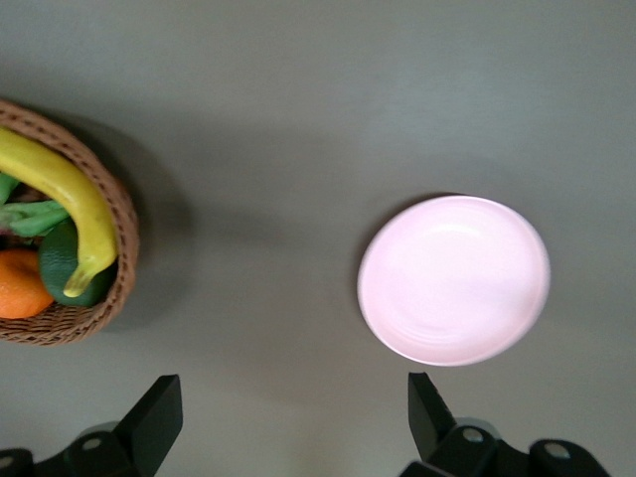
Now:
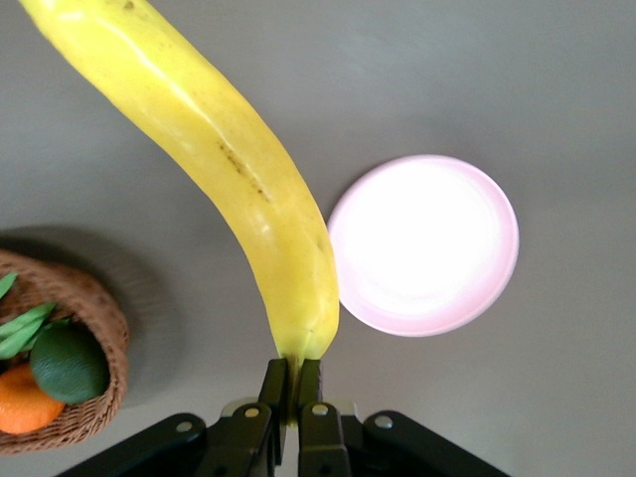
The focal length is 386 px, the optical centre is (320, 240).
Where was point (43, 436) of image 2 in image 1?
[10, 327]
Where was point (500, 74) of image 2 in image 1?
[582, 151]
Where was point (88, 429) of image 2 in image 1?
[61, 337]
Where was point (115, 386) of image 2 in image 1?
[111, 303]
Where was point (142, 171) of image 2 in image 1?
[224, 109]
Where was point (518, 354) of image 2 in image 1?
[493, 412]
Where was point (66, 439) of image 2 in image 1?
[32, 338]
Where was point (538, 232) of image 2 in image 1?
[556, 305]
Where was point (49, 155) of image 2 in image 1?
[140, 58]
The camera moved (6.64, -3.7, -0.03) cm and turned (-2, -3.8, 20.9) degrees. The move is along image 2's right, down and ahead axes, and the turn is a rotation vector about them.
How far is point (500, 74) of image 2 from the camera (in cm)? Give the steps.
In image 1: (582, 151)
Lens distortion: small
With the camera's turn undone = (582, 151) rotated by (2, 3.8, -20.9) degrees = (569, 35)
Disparity in x = 569 - 500 = 69 px
Pixels from centre = 569 - 320 = 249 px
Depth = (focal length × move right - pixels from centre × move ahead) / disparity = (386 × 6.64 - 249 × (-0.03)) / 69 = (2563.04 - (-7.47)) / 69 = 2570.51 / 69 = 37.3 cm
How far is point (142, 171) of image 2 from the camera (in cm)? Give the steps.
In image 1: (224, 109)
Lens distortion: small
With the camera's turn undone = (224, 109) rotated by (2, 3.8, -20.9) degrees = (207, 135)
Disparity in x = 207 - 142 = 65 px
Pixels from centre = 207 - 320 = -113 px
Depth = (focal length × move right - pixels from centre × move ahead) / disparity = (386 × 6.64 - (-113) × (-0.03)) / 65 = (2563.04 - 3.39) / 65 = 2559.65 / 65 = 39.4 cm
